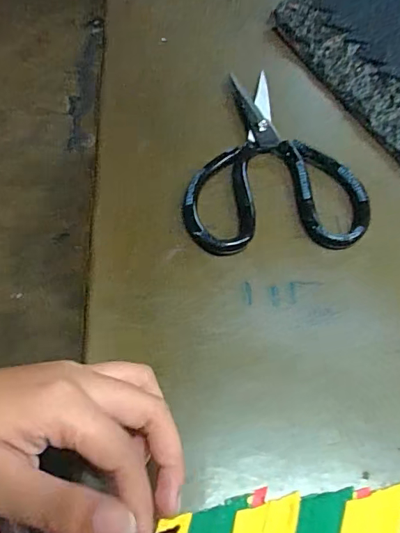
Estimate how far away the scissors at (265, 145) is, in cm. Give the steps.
Opposite edges: (181, 203), (370, 205)
Real size across the line of sight ≈ 14.8 cm
Size in pixels = √((370 − 181)² + (205 − 203)²) = 189 px
Focal length ≈ 470 px
Distance from the camera = focal length × real size ÷ size in pixels = 470 × 14.8 ÷ 189 = 36.8 cm
